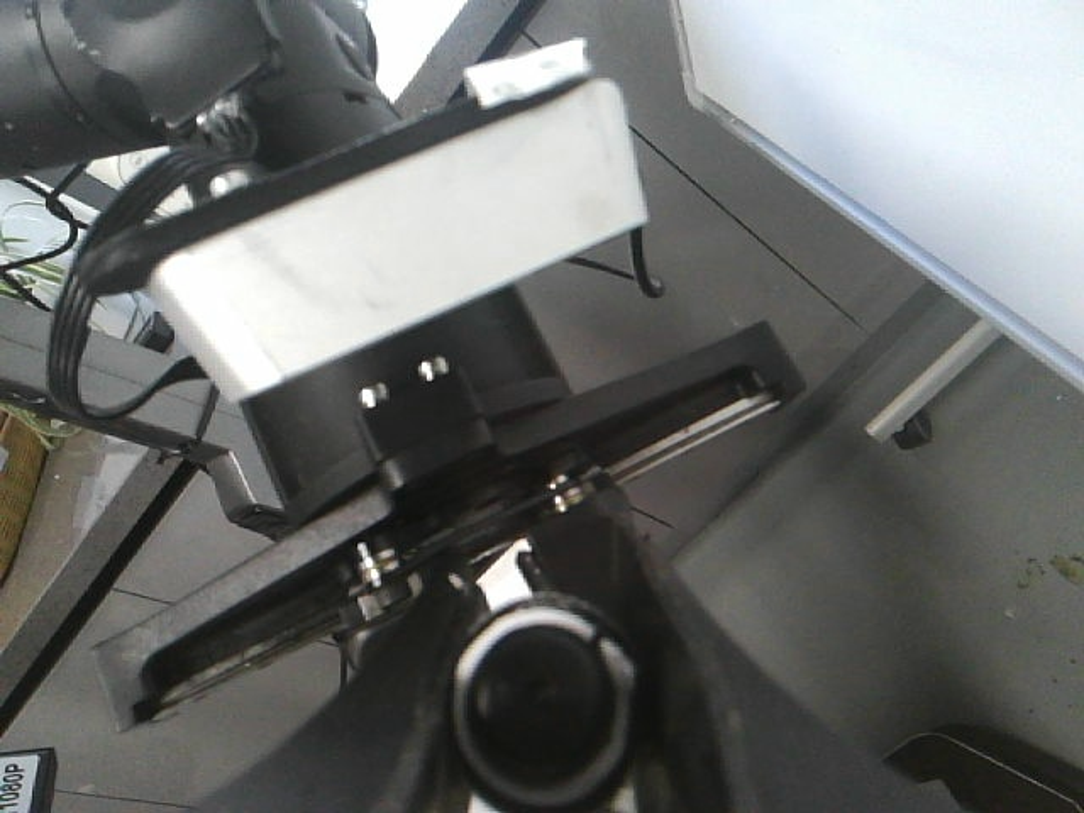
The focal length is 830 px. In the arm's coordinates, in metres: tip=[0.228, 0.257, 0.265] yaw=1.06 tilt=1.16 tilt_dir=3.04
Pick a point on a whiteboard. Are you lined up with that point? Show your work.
Whiteboard: pixel (927, 117)
Spot straight below the gripper: (557, 615)
Gap right in the picture ≈ 0.041 m
Gap up in the picture ≈ 0.315 m
Picture right, in the arm's axes = (cos(yaw), sin(yaw)) = (cos(1.06), sin(1.06)) = (0.489, 0.872)
Picture up, in the arm's axes = (-sin(yaw), cos(yaw)) = (-0.872, 0.489)
Move = gap right × picture right + gap up × picture up = 0.041 × (0.489, 0.872) + 0.315 × (-0.872, 0.489) = (-0.255, 0.190) m
Target = tip + move = (0.228, 0.257) + (-0.255, 0.190) = (-0.027, 0.447) m
Distance to move = √((-0.255)² + 0.190²) = 0.318 m
Lined up (within 0.02 m)? 0.318 ≥ 0.02, so no
